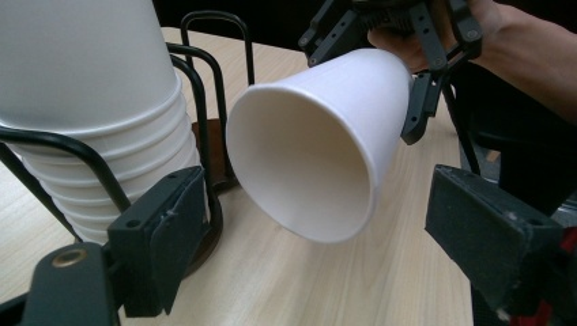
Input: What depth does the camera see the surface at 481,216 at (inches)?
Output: 2.7 inches from the camera.
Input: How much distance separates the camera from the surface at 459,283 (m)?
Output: 0.219 meters or so.
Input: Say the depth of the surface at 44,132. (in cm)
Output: Roughly 12.1 centimeters.
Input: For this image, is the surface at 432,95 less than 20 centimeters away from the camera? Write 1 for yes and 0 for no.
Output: 1
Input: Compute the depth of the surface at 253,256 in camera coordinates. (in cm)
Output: That's 22.8 centimeters.
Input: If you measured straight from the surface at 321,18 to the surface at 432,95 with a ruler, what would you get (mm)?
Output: ~100 millimeters
